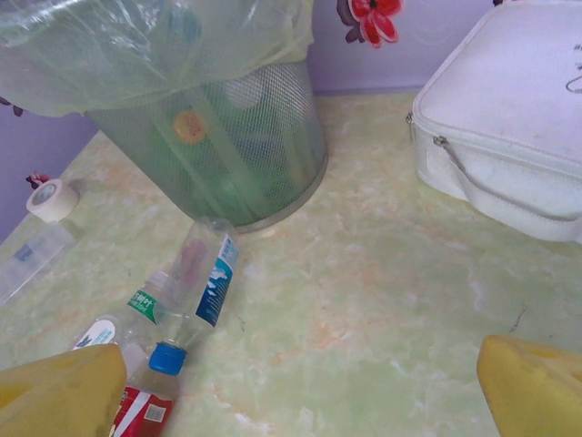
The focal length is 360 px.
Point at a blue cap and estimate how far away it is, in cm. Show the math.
Pixel: (166, 360)
Endpoints: (152, 354), (182, 364)
Size in the image = sqrt((182 - 152)**2 + (364 - 354)**2) = 32 px
Real size ~ 2.9 cm
Depth = focal length * real size / size in the image = 360 * 2.9 / 32 = 32.6 cm
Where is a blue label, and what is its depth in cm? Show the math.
Pixel: (219, 281)
Endpoints: (205, 320), (234, 244)
Size in the image = sqrt((234 - 205)**2 + (320 - 244)**2) = 81 px
Real size ~ 8.7 cm
Depth = focal length * real size / size in the image = 360 * 8.7 / 81 = 38.7 cm
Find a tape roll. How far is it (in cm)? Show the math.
Pixel: (53, 200)
Endpoints: (40, 218), (65, 184)
Size in the image = sqrt((65 - 40)**2 + (218 - 184)**2) = 42 px
Real size ~ 6.6 cm
Depth = focal length * real size / size in the image = 360 * 6.6 / 42 = 56.6 cm
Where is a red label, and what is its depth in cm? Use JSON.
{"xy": [142, 416], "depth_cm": 29.3}
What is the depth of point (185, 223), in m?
0.480
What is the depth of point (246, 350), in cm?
34.8
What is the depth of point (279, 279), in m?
0.383
